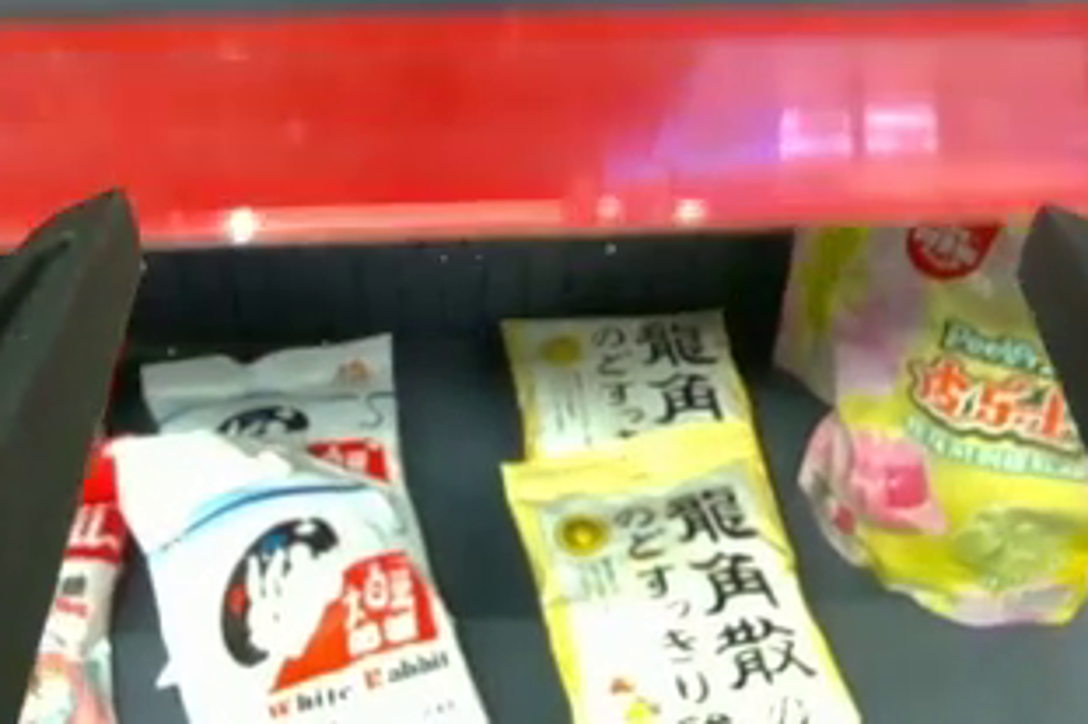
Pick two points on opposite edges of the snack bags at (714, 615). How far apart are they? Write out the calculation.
True size: about 11.9 cm
Endpoints: (557, 657), (800, 593)
Size in the image = sqrt((800 - 557)^2 + (657 - 593)^2) = 251 px
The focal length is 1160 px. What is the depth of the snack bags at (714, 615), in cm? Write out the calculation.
Depth = focal length * true size / size in the image = 1160 * 11.9 / 251 = 55.0 cm
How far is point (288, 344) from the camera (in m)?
0.660
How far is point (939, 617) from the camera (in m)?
0.566
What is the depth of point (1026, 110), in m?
0.210
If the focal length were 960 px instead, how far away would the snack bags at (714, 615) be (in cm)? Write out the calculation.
Depth = focal length * true size / size in the image = 960 * 11.9 / 251 = 45.5 cm
